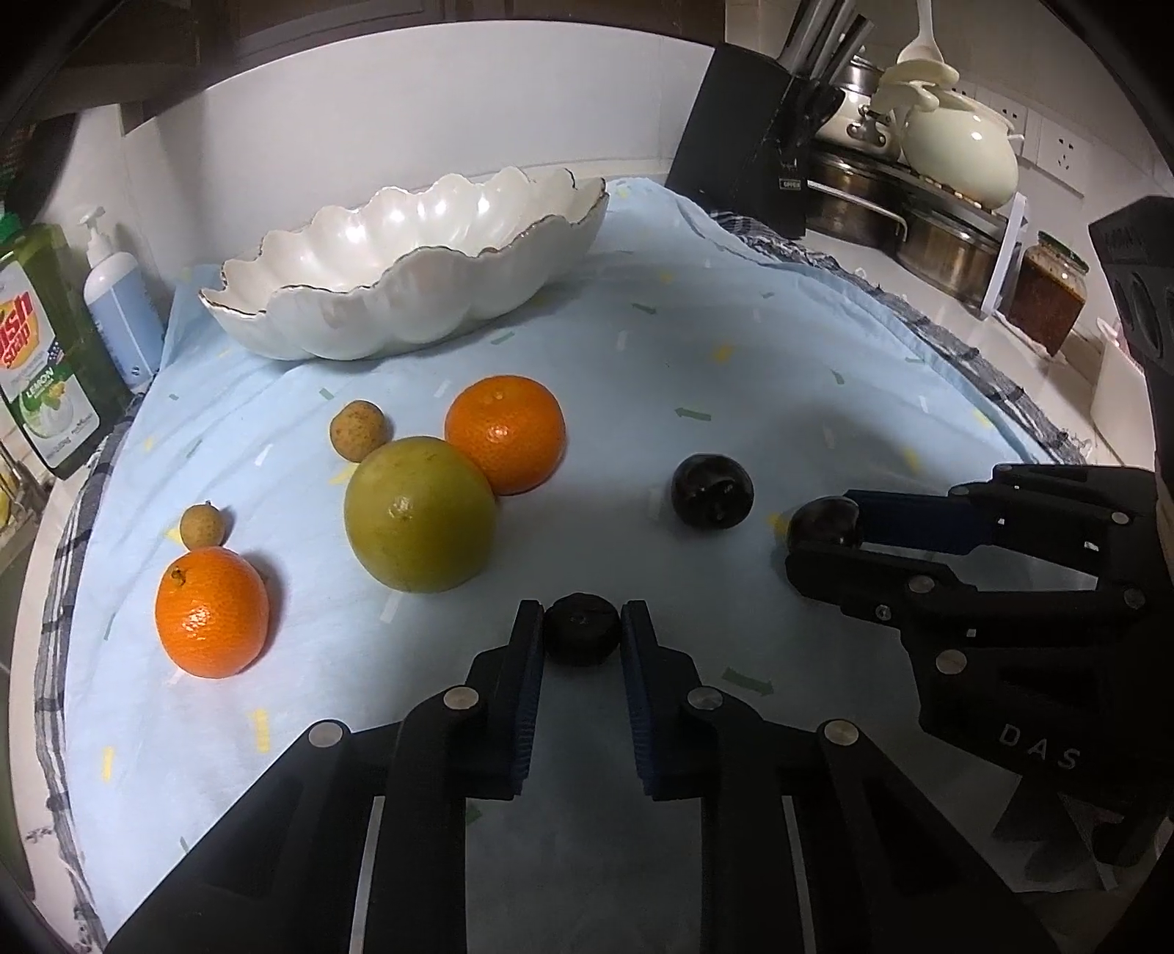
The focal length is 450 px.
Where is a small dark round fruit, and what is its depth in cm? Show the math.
Location: (580, 627)
Edge pixels: (581, 593), (581, 665)
Size in the image = 665 - 593 = 72 px
Real size ~ 2.0 cm
Distance from the camera = focal length * real size / size in the image = 450 * 2.0 / 72 = 12.5 cm
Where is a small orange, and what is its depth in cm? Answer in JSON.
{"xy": [507, 422], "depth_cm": 14.8}
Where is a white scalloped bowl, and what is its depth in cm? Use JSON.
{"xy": [409, 269], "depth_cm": 16.2}
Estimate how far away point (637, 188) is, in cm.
40.7
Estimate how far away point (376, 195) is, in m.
0.32
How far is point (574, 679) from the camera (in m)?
0.12
